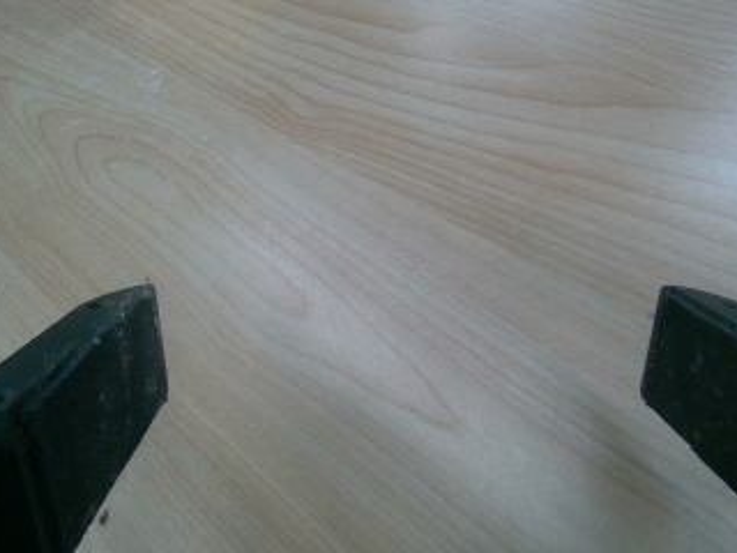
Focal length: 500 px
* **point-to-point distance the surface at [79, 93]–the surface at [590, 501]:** 0.233 metres
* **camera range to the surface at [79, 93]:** 0.208 metres
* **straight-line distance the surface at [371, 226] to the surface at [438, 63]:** 0.082 metres
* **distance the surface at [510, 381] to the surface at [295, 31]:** 0.175 metres
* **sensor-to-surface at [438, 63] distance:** 0.189 metres
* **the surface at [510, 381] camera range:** 0.119 metres
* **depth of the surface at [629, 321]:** 0.123 metres
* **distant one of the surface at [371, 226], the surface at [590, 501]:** the surface at [371, 226]
